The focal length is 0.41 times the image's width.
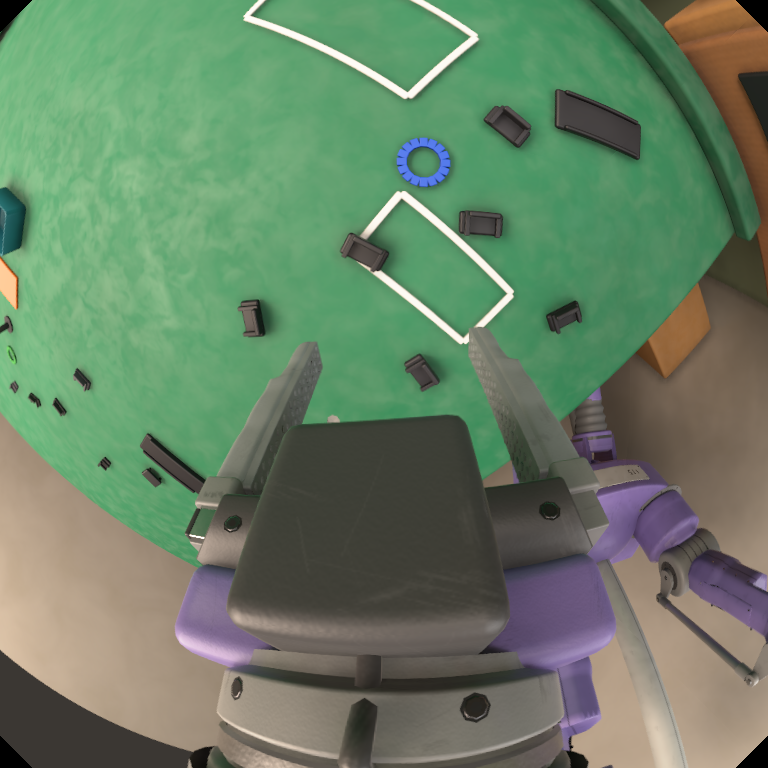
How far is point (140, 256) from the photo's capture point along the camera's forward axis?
0.969ft

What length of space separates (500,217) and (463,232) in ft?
0.134

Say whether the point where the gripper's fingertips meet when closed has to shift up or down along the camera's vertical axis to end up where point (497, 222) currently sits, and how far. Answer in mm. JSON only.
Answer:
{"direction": "up", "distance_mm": 140}

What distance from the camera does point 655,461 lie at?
77.8 cm

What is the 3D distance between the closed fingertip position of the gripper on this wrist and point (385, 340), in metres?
0.193

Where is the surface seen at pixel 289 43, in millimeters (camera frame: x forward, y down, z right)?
(172, -347, -96)

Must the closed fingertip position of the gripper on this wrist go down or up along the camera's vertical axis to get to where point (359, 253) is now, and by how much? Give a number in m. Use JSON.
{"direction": "up", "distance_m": 0.110}

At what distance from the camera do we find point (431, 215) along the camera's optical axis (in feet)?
0.906

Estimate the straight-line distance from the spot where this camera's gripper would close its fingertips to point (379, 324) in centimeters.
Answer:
18.6

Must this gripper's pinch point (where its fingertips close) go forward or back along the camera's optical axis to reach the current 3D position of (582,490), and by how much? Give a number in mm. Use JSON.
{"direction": "back", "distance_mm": 101}

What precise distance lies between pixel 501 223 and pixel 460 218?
0.043 m

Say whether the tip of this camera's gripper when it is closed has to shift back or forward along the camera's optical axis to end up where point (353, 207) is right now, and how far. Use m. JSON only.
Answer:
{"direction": "forward", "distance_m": 0.111}

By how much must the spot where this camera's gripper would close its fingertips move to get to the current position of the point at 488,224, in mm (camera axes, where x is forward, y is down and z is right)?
(107, -140, 99)

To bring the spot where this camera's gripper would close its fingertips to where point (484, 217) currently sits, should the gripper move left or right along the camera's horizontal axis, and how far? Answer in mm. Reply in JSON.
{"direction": "right", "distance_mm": 91}

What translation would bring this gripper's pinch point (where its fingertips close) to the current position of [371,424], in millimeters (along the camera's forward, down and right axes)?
(-117, 26, -7)

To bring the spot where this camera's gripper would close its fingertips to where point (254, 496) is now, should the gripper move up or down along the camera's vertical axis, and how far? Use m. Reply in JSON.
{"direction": "down", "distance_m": 0.046}

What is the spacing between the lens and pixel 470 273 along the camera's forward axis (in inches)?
12.26

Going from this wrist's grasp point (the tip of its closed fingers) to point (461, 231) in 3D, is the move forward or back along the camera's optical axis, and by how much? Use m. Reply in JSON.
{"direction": "forward", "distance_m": 0.113}

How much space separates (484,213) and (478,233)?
0.025 meters

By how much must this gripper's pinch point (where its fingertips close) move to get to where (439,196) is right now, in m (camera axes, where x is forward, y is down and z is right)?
(0.102, -0.166, 0.050)
